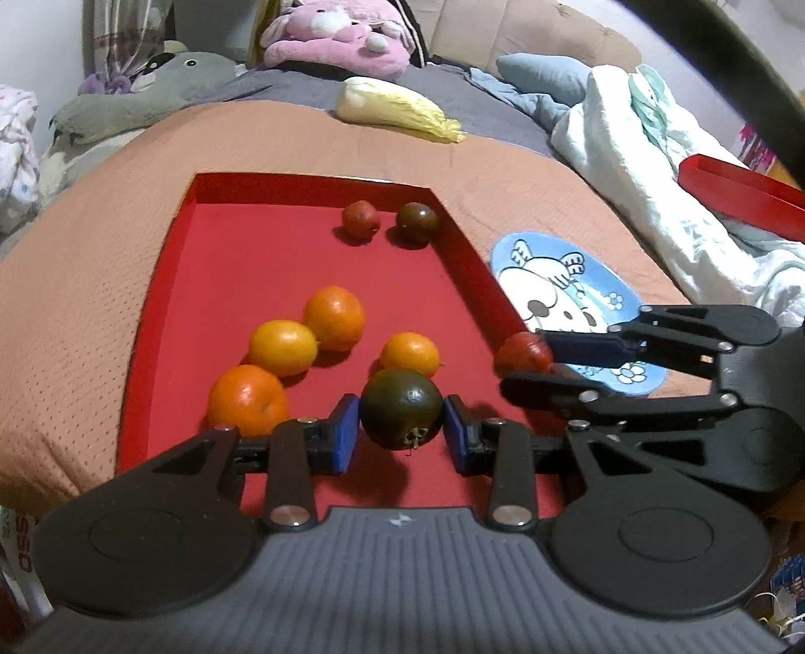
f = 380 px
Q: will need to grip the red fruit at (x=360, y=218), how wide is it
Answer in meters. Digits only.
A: 0.032
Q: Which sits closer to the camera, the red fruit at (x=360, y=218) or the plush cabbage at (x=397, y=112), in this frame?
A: red fruit
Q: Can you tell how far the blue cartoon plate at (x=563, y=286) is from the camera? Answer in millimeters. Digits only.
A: 370
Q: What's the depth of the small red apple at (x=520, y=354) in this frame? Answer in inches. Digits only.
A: 7.2
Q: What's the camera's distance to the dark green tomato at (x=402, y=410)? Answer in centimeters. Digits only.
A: 13.7
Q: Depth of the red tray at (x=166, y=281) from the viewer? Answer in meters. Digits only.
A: 0.214
